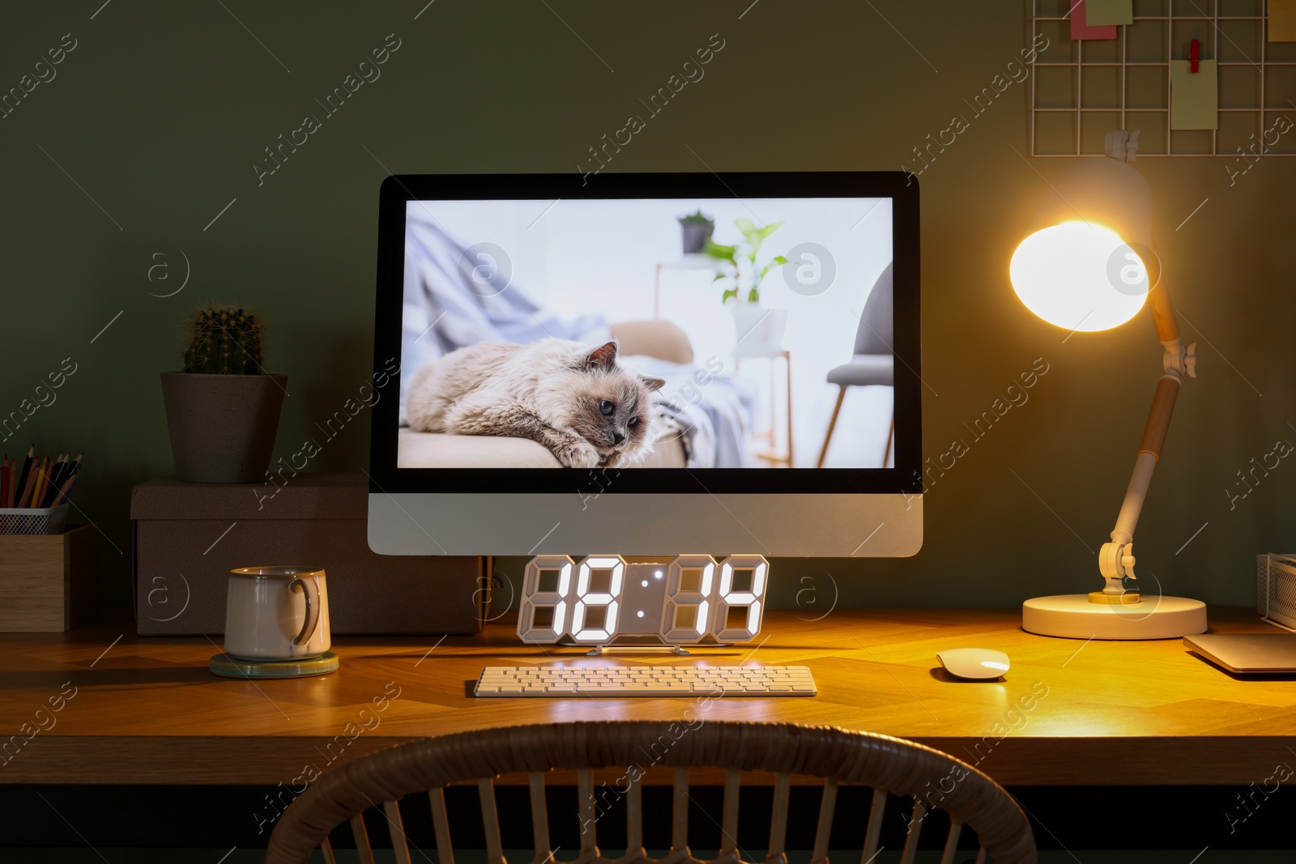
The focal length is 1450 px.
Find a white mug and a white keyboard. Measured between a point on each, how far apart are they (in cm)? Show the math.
White mug: pixel (276, 613), depth ≈ 125.3 cm
White keyboard: pixel (645, 682), depth ≈ 120.9 cm
Difference across the image ≈ 32.3 cm
Depth difference = 125.3 − 120.9 = 4.4 cm
Distance = √(difference across the image² + depth difference²) = √(32.3² + 4.4²) = 32.6 cm
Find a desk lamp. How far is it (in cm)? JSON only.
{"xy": [1102, 297], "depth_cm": 139.8}
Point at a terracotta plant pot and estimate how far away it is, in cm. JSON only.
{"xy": [222, 423], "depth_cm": 141.8}
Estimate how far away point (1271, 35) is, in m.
1.59
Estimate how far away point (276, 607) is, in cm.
125.4
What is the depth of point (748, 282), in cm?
133.4
